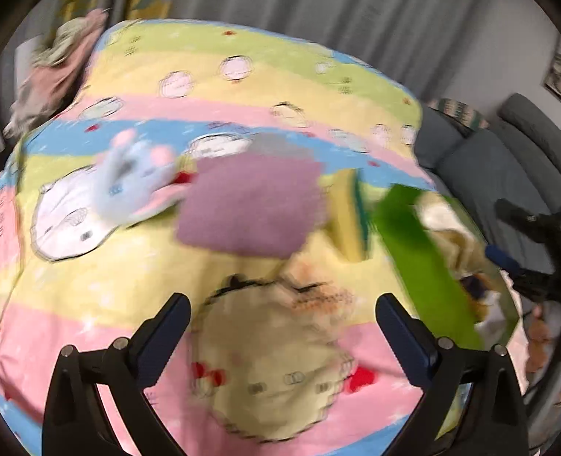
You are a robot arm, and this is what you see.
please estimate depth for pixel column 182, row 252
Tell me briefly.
Relative to the camera, pixel column 182, row 252 sits at a depth of 20.2 cm.
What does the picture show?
A gripper is over a colourful cartoon-print blanket holding a pale blue plush toy, a purple cloth, a sponge and a green box of items, with grey cushions and curtains behind.
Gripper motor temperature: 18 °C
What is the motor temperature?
18 °C
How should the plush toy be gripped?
Gently, around its soft body.
